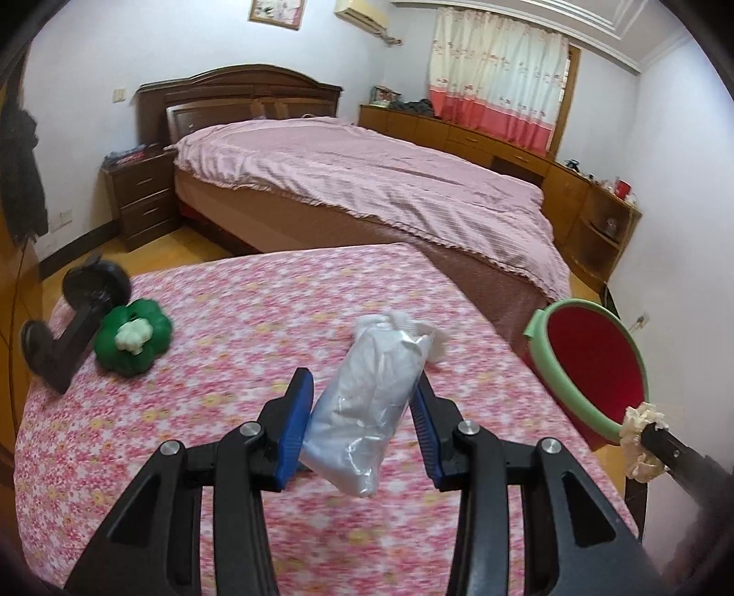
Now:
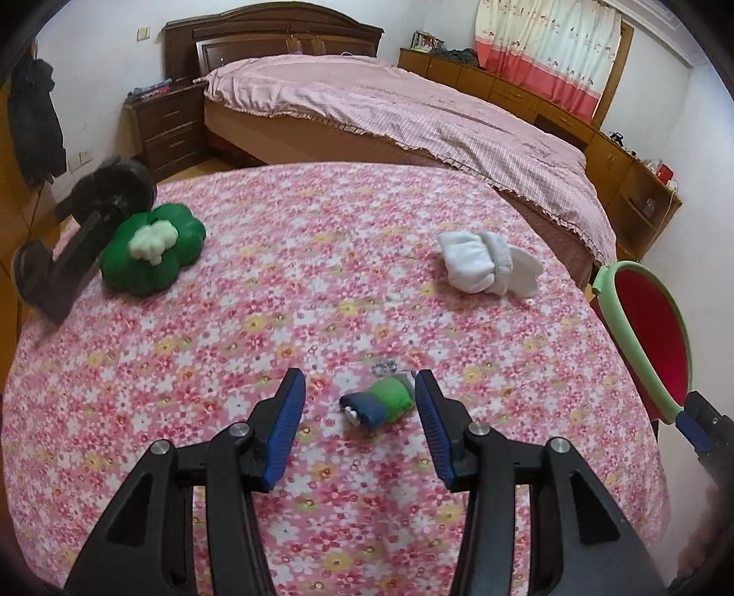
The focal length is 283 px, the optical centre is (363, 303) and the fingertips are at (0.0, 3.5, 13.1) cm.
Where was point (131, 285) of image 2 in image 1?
[119, 367]
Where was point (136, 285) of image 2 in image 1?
[123, 368]
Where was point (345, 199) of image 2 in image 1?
[284, 290]
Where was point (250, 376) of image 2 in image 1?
[210, 437]
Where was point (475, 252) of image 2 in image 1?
[380, 333]
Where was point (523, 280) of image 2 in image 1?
[432, 348]
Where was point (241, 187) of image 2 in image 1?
[200, 281]
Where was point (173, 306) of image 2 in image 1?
[153, 386]
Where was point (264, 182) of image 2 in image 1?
[219, 276]
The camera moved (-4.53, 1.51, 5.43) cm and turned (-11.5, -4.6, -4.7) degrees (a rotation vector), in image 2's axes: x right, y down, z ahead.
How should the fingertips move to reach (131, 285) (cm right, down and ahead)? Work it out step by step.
In image 1: (119, 367)
Lens distortion: too large to triangulate
Depth: about 14.7 cm
Right of the camera: about -16.1 cm
Down from the camera: about -1.2 cm
Offset = (right, down, depth) - fingertips = (-16.1, -1.2, 14.7) - (0.0, 3.5, 13.1) = (-16.1, -4.7, 1.6) cm
Between the fingers? no
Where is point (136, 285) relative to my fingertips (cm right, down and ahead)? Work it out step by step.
In image 1: (123, 368)
Lens distortion: too large to triangulate
Depth: about 14.8 cm
Right of the camera: about -15.6 cm
Down from the camera: about -1.2 cm
Offset = (right, down, depth) - fingertips = (-15.6, -1.2, 14.8) - (0.0, 3.5, 13.1) = (-15.6, -4.7, 1.7) cm
Between the fingers? no
